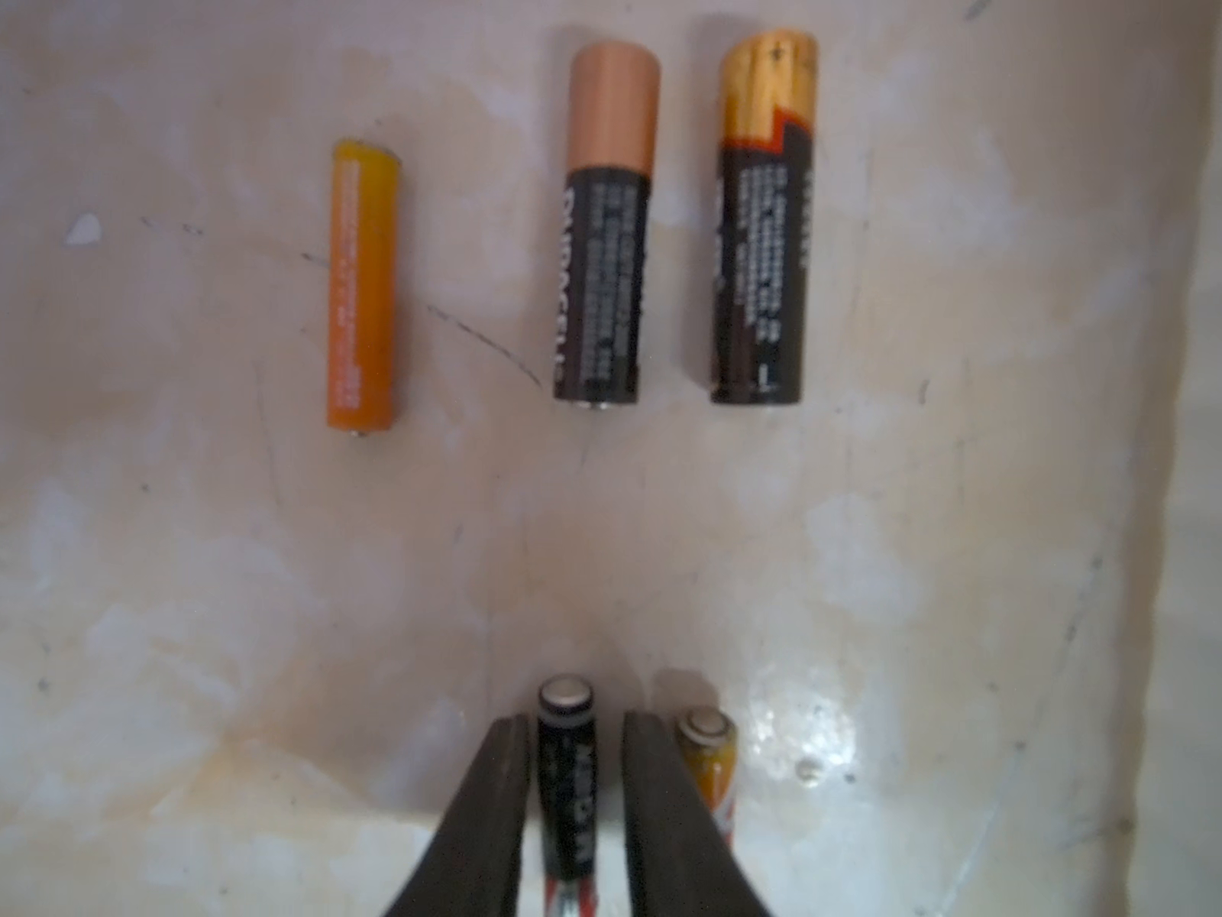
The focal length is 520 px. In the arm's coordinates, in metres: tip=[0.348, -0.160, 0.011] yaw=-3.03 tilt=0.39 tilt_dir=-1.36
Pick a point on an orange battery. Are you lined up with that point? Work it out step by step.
Orange battery: pixel (366, 166)
Going straight down, the gripper lands at: (569, 744)
Offset right in the picture ≈ -0.031 m
Offset up in the picture ≈ 0.094 m
Picture right, in the arm's axes = (cos(yaw), sin(yaw)) = (cos(-3.03), sin(-3.03)) = (-0.994, -0.111)
Picture up, in the arm's axes = (-sin(yaw), cos(yaw)) = (0.111, -0.994)
Move = offset right × picture right + offset up × picture up = -0.031 × (-0.994, -0.111) + 0.094 × (0.111, -0.994) = (0.041, -0.090) m
Goal = tip + move = (0.348, -0.160) + (0.041, -0.090) = (0.389, -0.250) m
Length of the move = √(0.041² + (-0.090)²) = 0.099 m
Lined up (within 0.02 m)? 0.099 ≥ 0.02, so no
